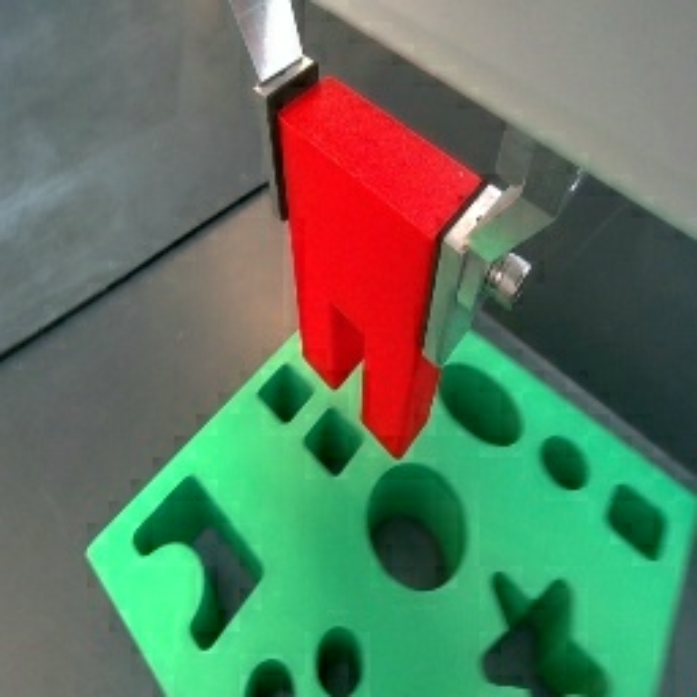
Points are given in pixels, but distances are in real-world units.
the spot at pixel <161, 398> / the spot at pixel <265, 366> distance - 0.099 metres
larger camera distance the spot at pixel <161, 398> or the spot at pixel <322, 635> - The spot at pixel <161, 398>
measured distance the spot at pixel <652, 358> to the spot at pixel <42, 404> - 0.436 metres
